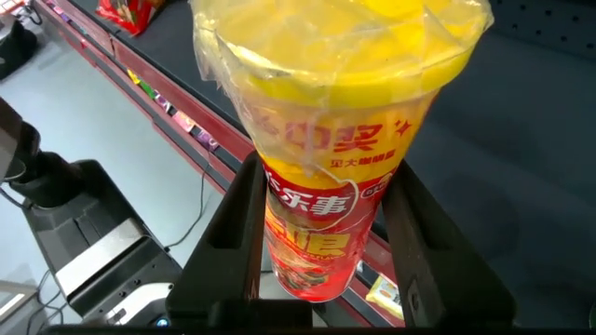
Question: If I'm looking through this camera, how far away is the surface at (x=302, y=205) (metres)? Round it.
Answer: ~0.10 m

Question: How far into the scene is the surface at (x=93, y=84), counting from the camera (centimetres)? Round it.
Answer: ~202 cm

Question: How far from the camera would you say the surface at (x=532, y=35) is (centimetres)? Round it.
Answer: ~35 cm

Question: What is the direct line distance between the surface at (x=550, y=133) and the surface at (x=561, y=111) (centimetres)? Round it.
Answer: ~3 cm

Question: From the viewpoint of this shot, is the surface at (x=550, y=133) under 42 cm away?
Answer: yes

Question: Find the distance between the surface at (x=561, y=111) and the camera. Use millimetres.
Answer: ~305 mm

